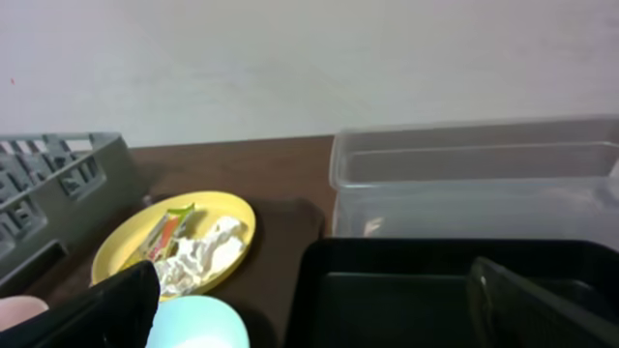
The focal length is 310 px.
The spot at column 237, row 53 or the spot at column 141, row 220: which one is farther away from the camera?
the spot at column 237, row 53
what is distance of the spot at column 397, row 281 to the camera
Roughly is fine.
about 31 cm
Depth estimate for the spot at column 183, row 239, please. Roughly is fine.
about 35 cm
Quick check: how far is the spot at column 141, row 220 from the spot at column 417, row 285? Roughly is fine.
about 35 cm
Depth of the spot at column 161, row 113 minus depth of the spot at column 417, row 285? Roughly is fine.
about 35 cm
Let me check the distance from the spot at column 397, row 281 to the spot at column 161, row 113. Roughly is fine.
about 56 cm
